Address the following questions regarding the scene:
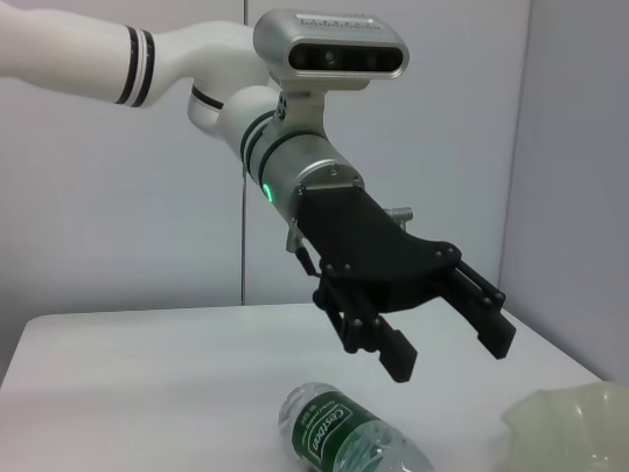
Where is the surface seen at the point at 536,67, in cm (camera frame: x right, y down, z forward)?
(27.9, -21.2, 88.3)

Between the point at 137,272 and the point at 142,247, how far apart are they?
34 mm

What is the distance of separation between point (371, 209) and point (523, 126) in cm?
55.4

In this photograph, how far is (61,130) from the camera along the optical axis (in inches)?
32.93

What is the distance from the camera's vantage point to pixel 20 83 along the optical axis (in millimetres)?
819

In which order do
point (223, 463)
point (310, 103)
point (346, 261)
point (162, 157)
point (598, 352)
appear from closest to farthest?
point (346, 261) < point (310, 103) < point (223, 463) < point (598, 352) < point (162, 157)

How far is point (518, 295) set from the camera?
933 millimetres

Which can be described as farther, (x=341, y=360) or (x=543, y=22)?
(x=543, y=22)

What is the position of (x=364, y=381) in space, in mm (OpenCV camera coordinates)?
(51, 147, 714)

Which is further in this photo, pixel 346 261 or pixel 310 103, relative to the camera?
pixel 310 103

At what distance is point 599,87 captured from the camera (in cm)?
75.0

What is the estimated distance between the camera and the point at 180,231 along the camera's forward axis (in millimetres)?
894

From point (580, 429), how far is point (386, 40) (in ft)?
1.155

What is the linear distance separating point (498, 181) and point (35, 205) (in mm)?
589

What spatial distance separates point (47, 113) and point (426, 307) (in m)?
0.519

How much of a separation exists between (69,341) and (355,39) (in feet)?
1.671

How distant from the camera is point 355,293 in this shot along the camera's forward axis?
0.394 m

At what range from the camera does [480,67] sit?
0.909m

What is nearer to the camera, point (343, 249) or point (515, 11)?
point (343, 249)

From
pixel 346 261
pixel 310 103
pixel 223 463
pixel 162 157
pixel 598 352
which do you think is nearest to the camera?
pixel 346 261

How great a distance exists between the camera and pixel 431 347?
0.803m

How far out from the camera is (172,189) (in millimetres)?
879

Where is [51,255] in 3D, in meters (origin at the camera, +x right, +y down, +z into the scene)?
(-0.315, 0.023, 0.871)
